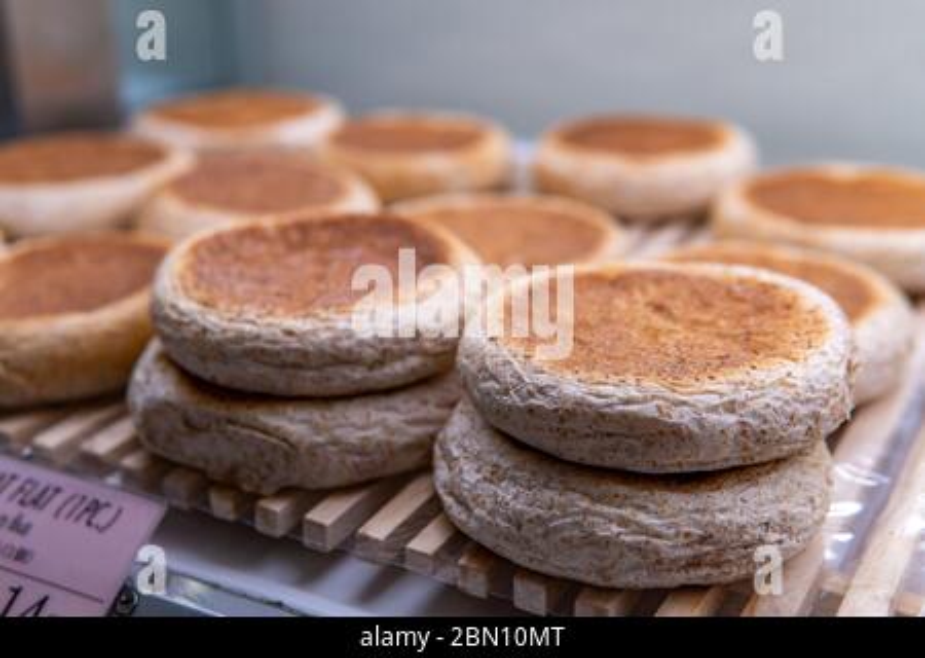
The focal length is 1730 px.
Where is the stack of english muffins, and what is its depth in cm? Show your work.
Pixel: (652, 428)
Endpoints: (438, 486), (849, 371)
Span in the image = √((849 - 438)² + (486 - 371)²) = 427 px
Actual span ≈ 10.9 cm
Distance = focal length × actual span / span in the image = 1730 × 10.9 / 427 = 44.2 cm
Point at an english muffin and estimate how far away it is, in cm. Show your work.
Pixel: (664, 367)
Endpoints: (463, 371), (849, 367)
Span in the image = √((849 - 463)² + (371 - 367)²) = 386 px
Actual span ≈ 9.9 cm
Distance = focal length × actual span / span in the image = 1730 × 9.9 / 386 = 44.4 cm
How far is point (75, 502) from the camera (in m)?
0.46
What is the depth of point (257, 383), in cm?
48.8
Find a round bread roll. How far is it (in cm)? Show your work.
Pixel: (623, 513)
Endpoints: (438, 492), (817, 529)
Span in the image = √((817 - 438)² + (529 - 492)²) = 381 px
Actual span ≈ 9.7 cm
Distance = focal length × actual span / span in the image = 1730 × 9.7 / 381 = 44.0 cm
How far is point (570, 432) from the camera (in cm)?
43.4
